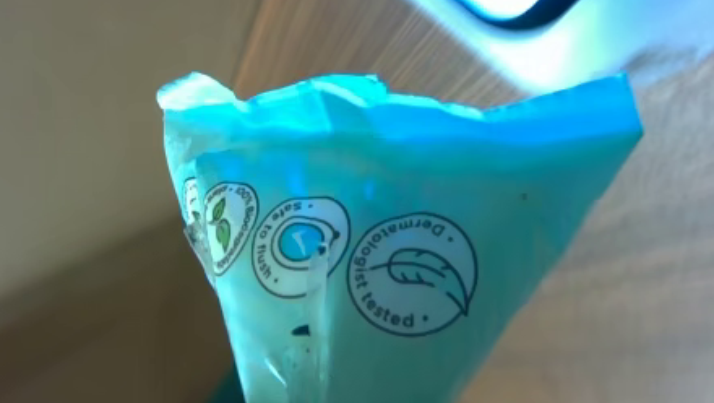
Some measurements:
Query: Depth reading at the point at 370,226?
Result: 2.6 in
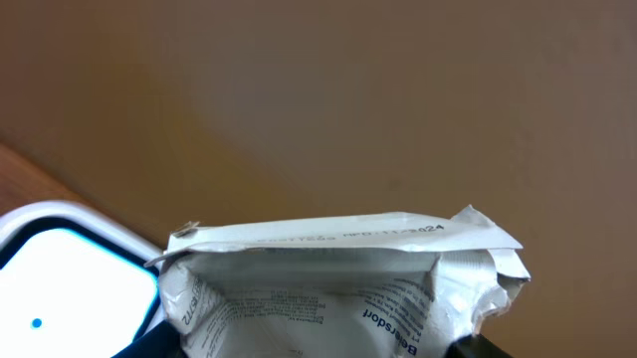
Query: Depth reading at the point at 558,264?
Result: 9.9 in
